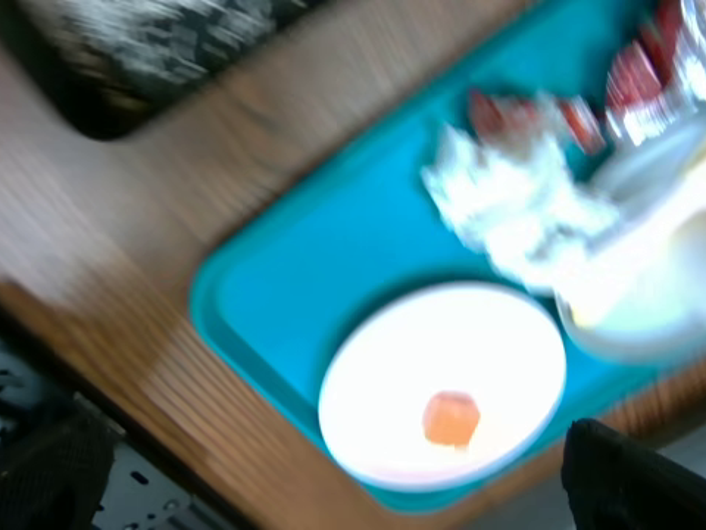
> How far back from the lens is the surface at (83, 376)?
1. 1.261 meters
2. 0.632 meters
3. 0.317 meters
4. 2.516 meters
3
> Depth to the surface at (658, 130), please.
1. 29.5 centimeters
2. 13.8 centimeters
1
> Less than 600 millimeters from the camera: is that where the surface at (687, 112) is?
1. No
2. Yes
2
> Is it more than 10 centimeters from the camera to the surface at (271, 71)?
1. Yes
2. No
1
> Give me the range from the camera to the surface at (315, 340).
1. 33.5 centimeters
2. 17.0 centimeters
1
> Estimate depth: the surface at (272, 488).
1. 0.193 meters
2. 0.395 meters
2
